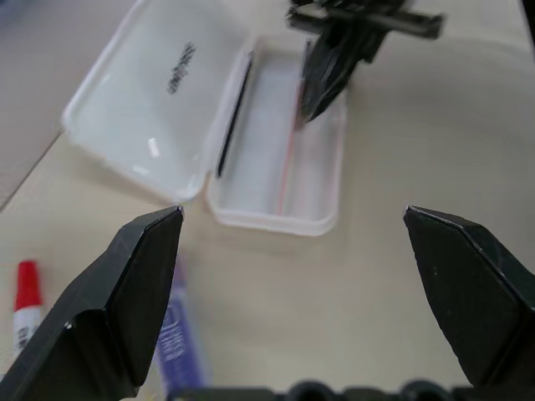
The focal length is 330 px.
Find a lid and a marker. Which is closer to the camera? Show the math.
Lid: pixel (147, 112), depth ≈ 20.3 cm
Marker: pixel (27, 317), depth ≈ 18.0 cm
Depths: 18.0 < 20.3
Closer: marker
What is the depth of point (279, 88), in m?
0.275
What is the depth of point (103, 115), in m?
0.182
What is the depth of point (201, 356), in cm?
17.6
